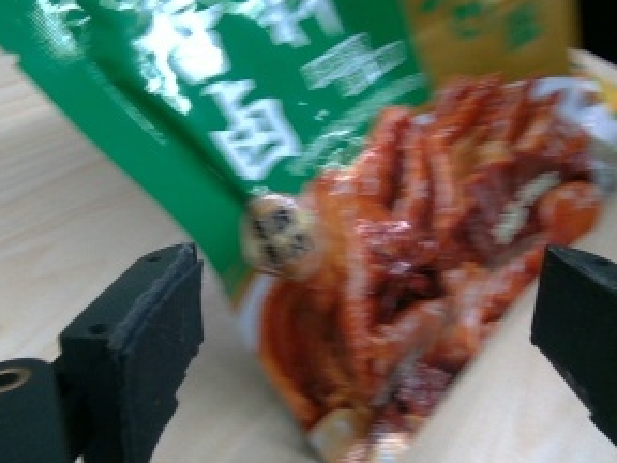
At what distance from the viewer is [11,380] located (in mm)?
65

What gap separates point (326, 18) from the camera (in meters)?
0.135

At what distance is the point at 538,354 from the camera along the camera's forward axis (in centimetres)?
19.1

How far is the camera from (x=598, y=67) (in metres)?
0.375

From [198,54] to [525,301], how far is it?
17.3 cm

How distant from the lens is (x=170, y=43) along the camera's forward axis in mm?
116

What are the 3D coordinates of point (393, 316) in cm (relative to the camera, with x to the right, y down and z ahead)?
(2.5, 2.5, 13.8)

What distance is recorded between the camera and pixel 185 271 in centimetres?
9.0

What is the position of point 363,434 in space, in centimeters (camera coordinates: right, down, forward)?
(1.7, 6.4, 14.5)

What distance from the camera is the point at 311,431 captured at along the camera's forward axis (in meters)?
0.149

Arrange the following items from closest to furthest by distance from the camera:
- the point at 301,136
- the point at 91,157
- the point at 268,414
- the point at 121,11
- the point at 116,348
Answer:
the point at 116,348, the point at 121,11, the point at 301,136, the point at 268,414, the point at 91,157

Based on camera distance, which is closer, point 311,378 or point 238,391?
point 311,378

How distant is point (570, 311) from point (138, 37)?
0.368ft

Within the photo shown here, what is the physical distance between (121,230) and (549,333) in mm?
174

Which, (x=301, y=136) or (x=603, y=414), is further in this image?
(x=301, y=136)

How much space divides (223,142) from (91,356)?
7.0 centimetres

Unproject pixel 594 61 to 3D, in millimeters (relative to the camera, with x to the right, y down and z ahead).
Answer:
(241, -143, 382)

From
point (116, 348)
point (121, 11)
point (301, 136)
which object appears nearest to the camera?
point (116, 348)

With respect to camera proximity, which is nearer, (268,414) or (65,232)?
(268,414)

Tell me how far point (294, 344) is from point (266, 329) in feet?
0.033

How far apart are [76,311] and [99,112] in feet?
0.314

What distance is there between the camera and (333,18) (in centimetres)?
13.6

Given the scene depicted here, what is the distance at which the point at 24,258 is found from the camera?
190 millimetres
